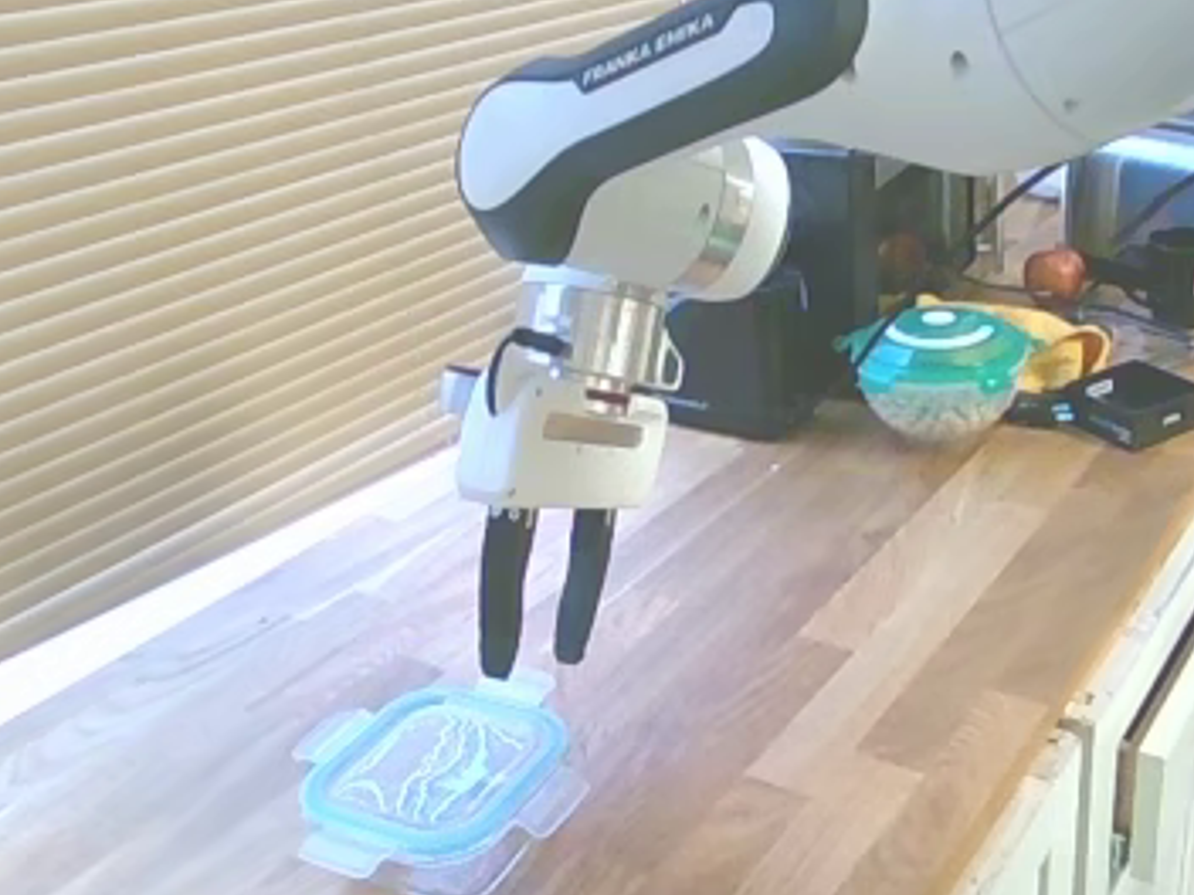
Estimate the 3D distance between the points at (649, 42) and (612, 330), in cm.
21.0
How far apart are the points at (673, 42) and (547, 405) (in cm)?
23.6
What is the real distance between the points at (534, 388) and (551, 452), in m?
0.045
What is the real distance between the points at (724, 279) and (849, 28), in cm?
20.9
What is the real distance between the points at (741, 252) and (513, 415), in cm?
14.8
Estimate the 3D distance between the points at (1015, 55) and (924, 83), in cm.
3.9
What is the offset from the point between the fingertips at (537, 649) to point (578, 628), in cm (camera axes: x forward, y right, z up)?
3.6, 1.9, 0.8
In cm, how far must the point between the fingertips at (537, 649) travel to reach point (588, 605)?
4.9
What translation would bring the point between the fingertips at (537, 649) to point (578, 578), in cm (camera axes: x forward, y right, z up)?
3.6, 1.9, 4.0
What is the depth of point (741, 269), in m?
0.717
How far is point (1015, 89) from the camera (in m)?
0.521
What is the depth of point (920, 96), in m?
0.537
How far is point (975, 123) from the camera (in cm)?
54.0
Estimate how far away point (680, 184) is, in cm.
67.2
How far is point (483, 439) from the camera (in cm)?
71.3
